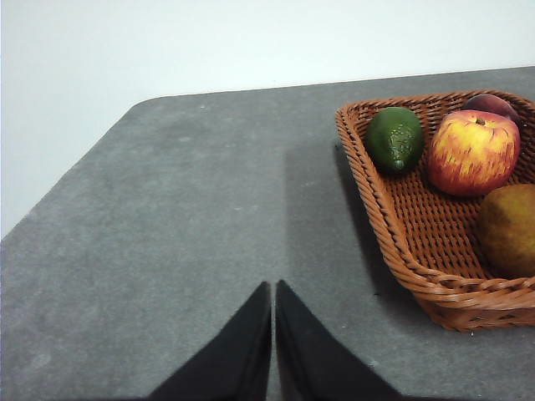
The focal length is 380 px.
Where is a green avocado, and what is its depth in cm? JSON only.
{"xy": [394, 137], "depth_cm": 35.5}
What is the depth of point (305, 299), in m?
0.271
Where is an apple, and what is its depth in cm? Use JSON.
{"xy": [474, 148], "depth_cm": 30.2}
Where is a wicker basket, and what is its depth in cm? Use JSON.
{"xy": [422, 225], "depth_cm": 31.4}
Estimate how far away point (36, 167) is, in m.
0.786
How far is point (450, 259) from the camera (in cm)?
27.9
